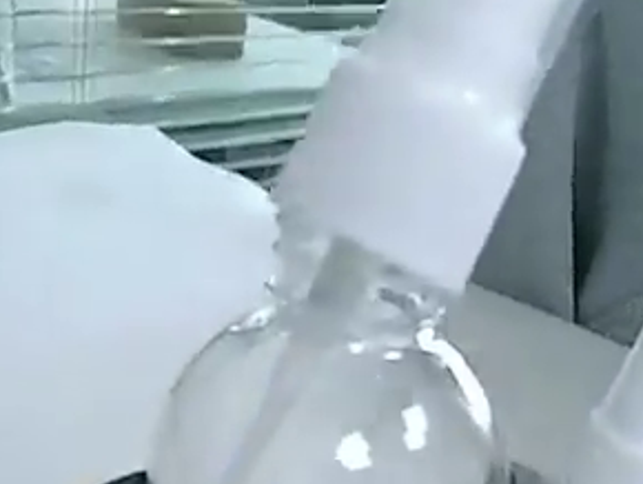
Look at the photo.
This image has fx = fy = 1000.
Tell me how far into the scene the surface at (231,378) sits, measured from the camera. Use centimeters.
11.2 cm
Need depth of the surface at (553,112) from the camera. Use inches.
20.7 in
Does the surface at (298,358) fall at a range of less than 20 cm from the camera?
Yes
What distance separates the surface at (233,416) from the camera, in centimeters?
11.1 cm
